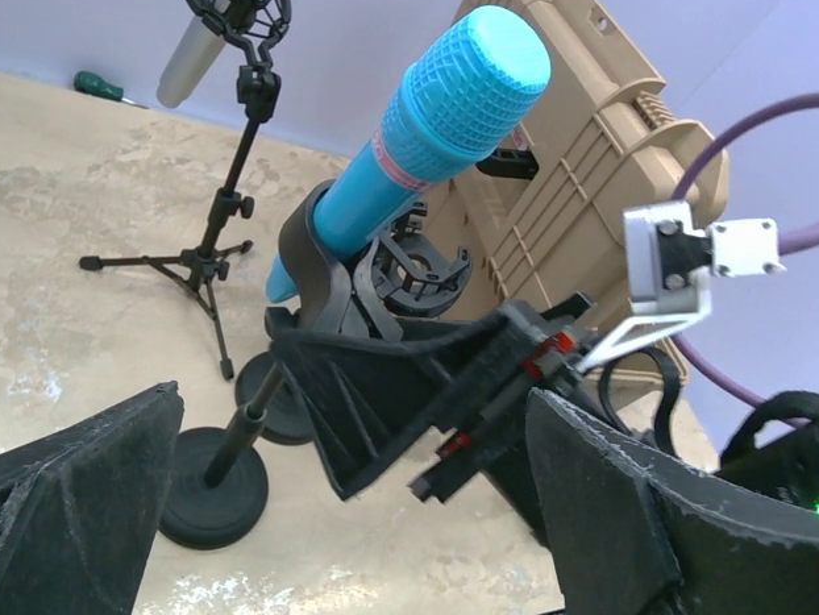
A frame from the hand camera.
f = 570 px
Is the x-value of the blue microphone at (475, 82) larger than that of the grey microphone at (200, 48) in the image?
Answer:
Yes
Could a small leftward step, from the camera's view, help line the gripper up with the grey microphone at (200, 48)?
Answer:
Yes
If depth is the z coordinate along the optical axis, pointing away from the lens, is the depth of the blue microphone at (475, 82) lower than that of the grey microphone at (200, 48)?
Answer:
Yes
